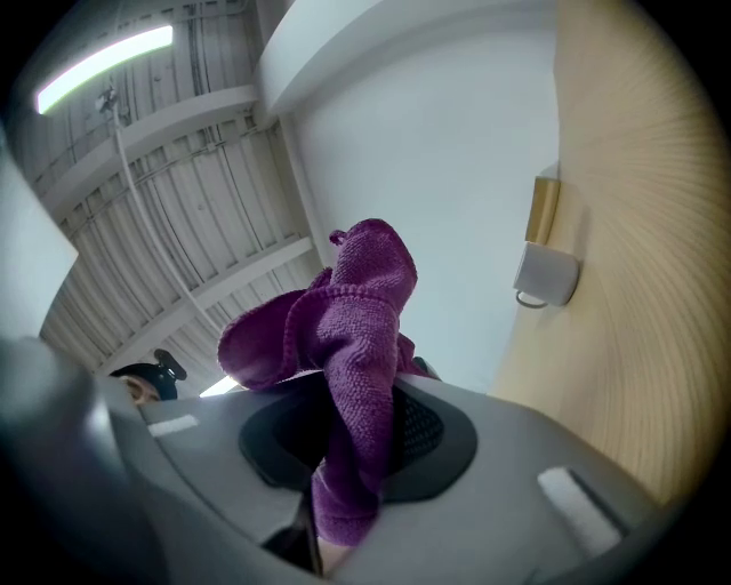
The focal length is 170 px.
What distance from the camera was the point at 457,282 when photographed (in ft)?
3.03

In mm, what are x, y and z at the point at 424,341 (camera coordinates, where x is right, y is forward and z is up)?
(528, 1451, -475)

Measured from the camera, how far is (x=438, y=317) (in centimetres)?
117.8

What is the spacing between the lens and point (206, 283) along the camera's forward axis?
134.1cm

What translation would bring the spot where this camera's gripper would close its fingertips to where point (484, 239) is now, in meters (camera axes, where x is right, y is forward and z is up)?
(0.560, 0.585, 0.272)

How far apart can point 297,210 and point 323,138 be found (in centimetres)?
75.7

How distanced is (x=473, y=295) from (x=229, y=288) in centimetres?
191.1

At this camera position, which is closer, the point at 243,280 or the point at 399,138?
the point at 399,138

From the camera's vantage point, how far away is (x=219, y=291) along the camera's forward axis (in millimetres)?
1311

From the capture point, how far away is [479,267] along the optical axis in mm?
784

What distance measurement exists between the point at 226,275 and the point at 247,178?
94.3cm

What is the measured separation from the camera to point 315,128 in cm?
99.9

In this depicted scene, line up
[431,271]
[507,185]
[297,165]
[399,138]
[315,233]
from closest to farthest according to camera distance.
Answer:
1. [507,185]
2. [399,138]
3. [431,271]
4. [297,165]
5. [315,233]

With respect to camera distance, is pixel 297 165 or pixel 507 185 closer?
pixel 507 185

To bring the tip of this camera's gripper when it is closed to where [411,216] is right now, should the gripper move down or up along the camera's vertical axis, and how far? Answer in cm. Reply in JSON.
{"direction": "up", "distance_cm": 45.0}

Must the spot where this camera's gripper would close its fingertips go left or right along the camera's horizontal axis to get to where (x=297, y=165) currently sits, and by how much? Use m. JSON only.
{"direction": "left", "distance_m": 0.576}

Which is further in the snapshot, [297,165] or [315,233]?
[315,233]

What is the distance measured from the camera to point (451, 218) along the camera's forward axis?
2.503 ft

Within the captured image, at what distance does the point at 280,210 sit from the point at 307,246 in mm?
487

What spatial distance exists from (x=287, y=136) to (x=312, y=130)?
284mm

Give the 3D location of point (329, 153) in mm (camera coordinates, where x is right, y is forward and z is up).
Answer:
(-250, 1065, 962)

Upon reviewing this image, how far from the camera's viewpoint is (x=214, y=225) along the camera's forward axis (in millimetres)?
1273

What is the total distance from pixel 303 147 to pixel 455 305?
67.09 inches

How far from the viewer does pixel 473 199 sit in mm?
638

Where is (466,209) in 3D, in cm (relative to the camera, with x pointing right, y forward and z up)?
(46.3, 68.6, 35.1)

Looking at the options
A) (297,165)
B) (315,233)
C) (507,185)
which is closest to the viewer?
(507,185)

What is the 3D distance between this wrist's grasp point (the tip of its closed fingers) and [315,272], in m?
2.11
